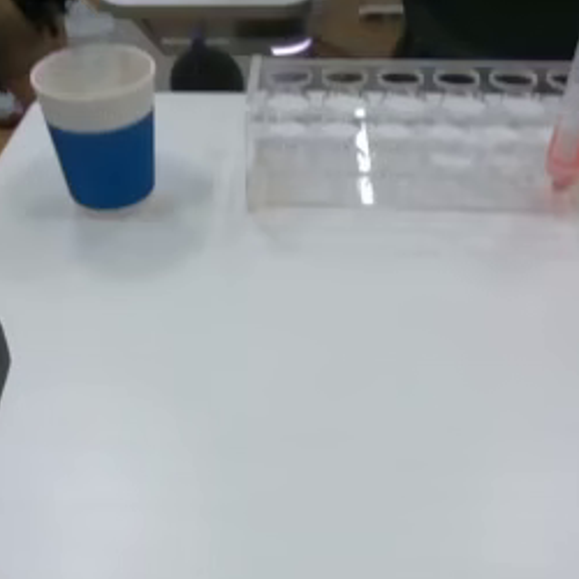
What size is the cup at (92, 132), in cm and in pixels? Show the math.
Actual size ≈ 10.4 cm
Endpoints: (92, 45), (92, 207)
Size in pixels = 207 - 45 = 162 px
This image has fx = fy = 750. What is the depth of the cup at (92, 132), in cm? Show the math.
Distance = focal length * actual size / size in pixels = 750 * 10.4 / 162 = 48.1 cm
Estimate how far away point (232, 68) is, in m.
2.027
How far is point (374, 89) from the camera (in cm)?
49.2
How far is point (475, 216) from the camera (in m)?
0.495
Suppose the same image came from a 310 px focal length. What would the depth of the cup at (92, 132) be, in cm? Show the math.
Distance = focal length * actual size / size in pixels = 310 * 10.4 / 162 = 19.9 cm
